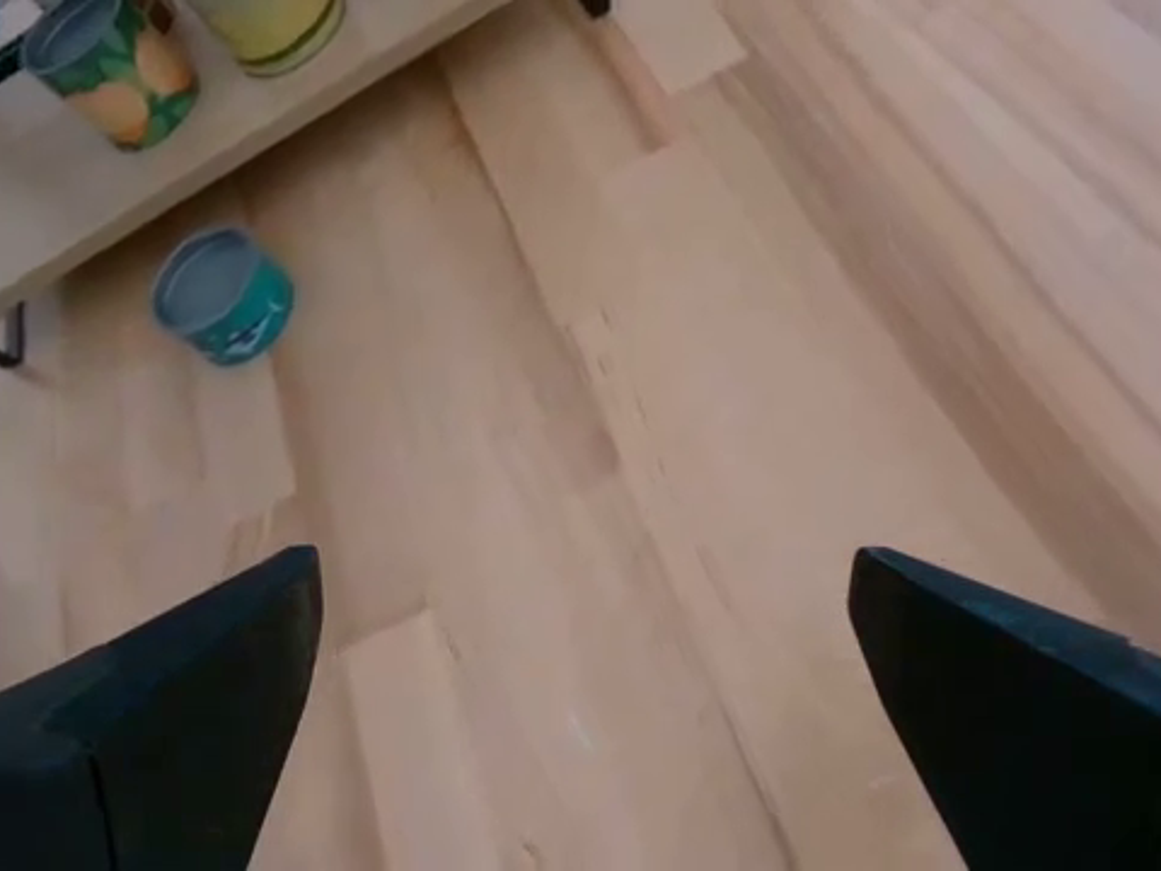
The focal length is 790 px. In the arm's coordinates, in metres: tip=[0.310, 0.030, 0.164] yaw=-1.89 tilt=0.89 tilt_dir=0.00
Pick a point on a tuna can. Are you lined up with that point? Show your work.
Tuna can: at (223, 293)
Spot straight below the gripper: (746, 725)
Error right in the picture ≈ -0.223 m
Error up in the picture ≈ 0.209 m
Picture right, in the arm's axes = (cos(yaw), sin(yaw)) = (cos(-1.89), sin(-1.89)) = (-0.314, -0.949)
Picture up, in the arm's axes = (-sin(yaw), cos(yaw)) = (0.949, -0.314)
Move = error right × picture right + error up × picture up = -0.223 × (-0.314, -0.949) + 0.209 × (0.949, -0.314) = (0.268, 0.146) m
New position = tip + move = (0.310, 0.030) + (0.268, 0.146) = (0.578, 0.176) m
Length of the move = √(0.268² + 0.146²) = 0.305 m
Lined up (within 0.02 m)? 0.305 ≥ 0.02, so no
